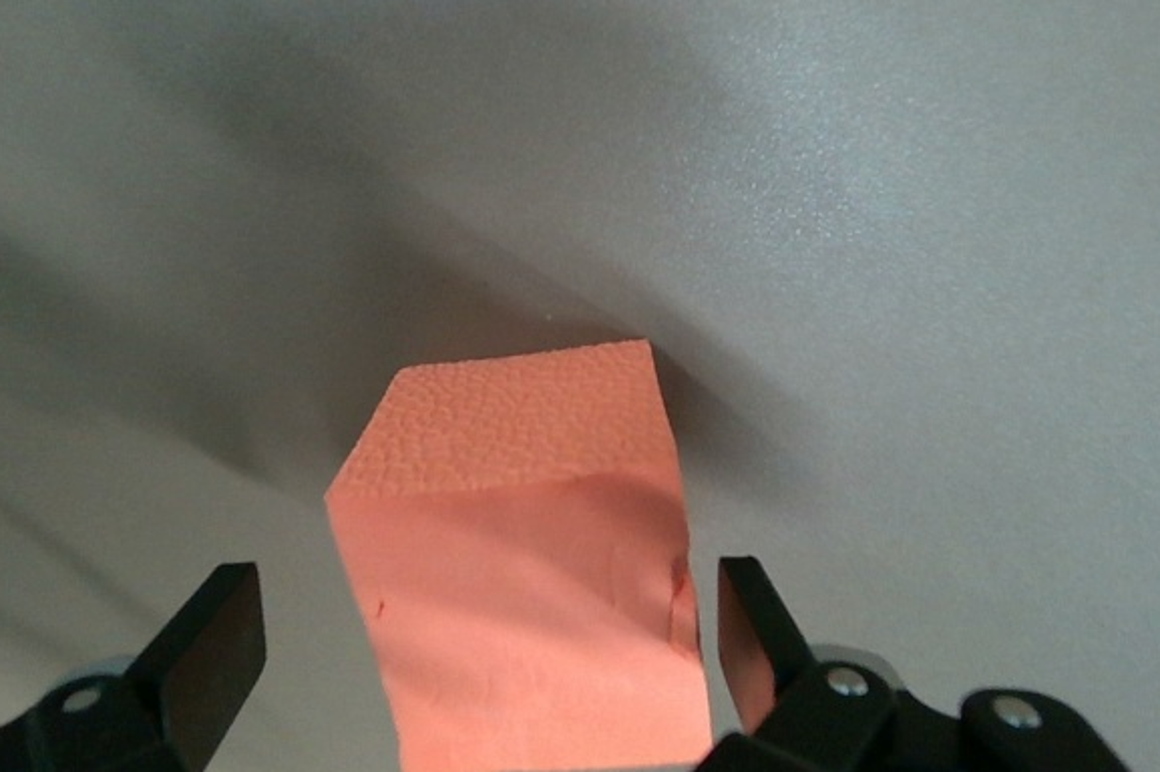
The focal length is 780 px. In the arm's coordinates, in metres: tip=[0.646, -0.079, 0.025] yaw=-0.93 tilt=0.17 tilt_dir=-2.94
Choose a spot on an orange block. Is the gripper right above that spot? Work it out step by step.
Orange block: at (517, 565)
Where the gripper would land: (492, 591)
Offset right in the picture ≈ 0.009 m
Offset up in the picture ≈ 0.025 m
Picture right, in the arm's axes = (cos(yaw), sin(yaw)) = (cos(-0.93), sin(-0.93)) = (0.598, -0.802)
Picture up, in the arm's axes = (-sin(yaw), cos(yaw)) = (0.802, 0.598)
Move = offset right × picture right + offset up × picture up = 0.009 × (0.598, -0.802) + 0.025 × (0.802, 0.598) = (0.025, 0.008) m
New position = tip + move = (0.646, -0.079) + (0.025, 0.008) = (0.671, -0.071) m
Distance to move = √(0.025² + 0.008²) = 0.026 m
Lined up (within 0.02 m)? 0.026 ≥ 0.02, so no
